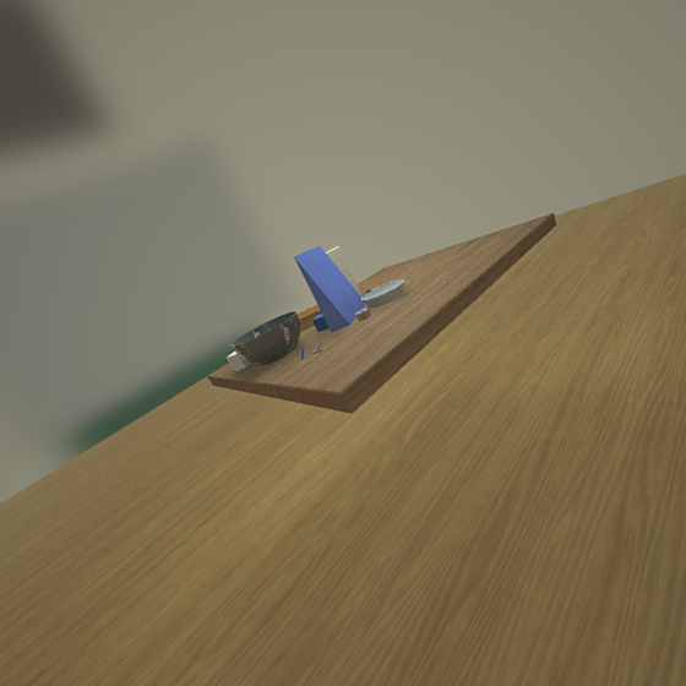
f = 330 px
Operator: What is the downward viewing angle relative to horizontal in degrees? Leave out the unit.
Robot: 16
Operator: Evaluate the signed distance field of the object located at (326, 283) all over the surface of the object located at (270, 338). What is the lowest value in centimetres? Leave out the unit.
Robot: 5
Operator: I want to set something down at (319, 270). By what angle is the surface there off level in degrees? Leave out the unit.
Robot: 75
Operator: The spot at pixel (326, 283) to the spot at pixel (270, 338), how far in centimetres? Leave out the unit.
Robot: 16
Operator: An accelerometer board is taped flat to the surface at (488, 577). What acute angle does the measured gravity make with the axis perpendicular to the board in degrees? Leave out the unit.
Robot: 0
